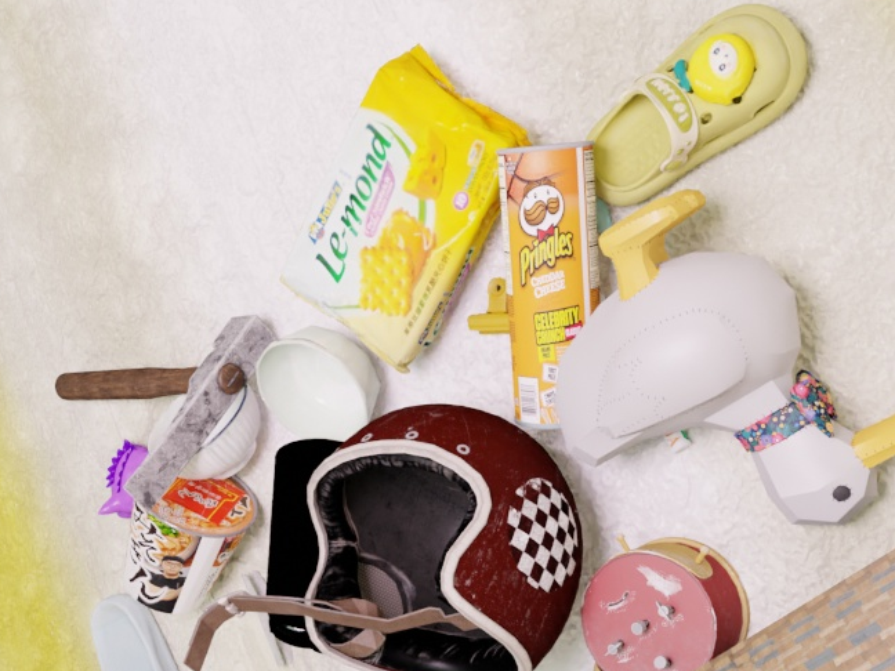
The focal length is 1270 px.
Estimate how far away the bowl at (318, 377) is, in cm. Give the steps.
Edge pixels: (256, 383), (382, 383)
True size across the line of sight: about 11.5 cm
Size in pixels = 382 - 256 = 126 px
Depth = focal length * true size / size in pixels = 1270 * 11.5 / 126 = 115.9 cm
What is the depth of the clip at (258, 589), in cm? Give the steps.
Edge pixels: (247, 571), (289, 664)
True size across the line of sight: about 10.0 cm
Size in pixels = sqrt((289 - 247)^2 + (664 - 571)^2) = 102 px
Depth = focal length * true size / size in pixels = 1270 * 10.0 / 102 = 124.5 cm
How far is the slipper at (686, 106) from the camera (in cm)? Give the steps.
Edge pixels: (596, 191), (799, 29)
True size across the line of sight: about 19.4 cm
Size in pixels = sqrt((799 - 596)^2 + (191 - 29)^2) = 260 px
Depth = focal length * true size / size in pixels = 1270 * 19.4 / 260 = 94.8 cm
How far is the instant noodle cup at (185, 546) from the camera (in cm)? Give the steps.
Edge pixels: (180, 477), (180, 614)
True size across the line of sight: about 13.6 cm
Size in pixels = 614 - 477 = 137 px
Depth = focal length * true size / size in pixels = 1270 * 13.6 / 137 = 126.1 cm
